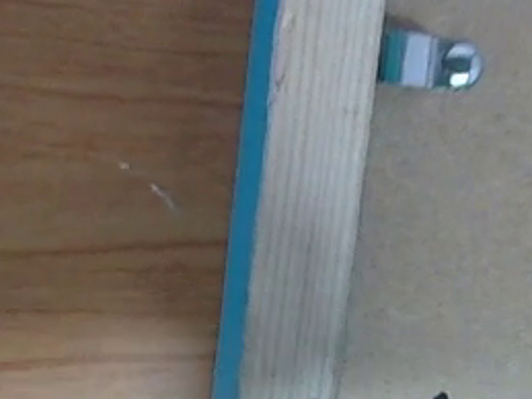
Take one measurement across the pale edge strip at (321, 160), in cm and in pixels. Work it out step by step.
Physical size ≈ 1.4 cm
Endpoints: (266, 154), (361, 165)
Size in pixels = sqrt((361 - 266)^2 + (165 - 154)^2) = 96 px
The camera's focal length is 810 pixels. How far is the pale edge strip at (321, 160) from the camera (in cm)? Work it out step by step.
Depth = focal length * physical size / size in pixels = 810 * 1.4 / 96 = 11.8 cm
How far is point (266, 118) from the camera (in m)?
0.111
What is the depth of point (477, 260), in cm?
12.9
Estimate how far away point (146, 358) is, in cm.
12.6
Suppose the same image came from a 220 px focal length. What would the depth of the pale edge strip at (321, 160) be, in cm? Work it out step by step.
Depth = focal length * physical size / size in pixels = 220 * 1.4 / 96 = 3.2 cm
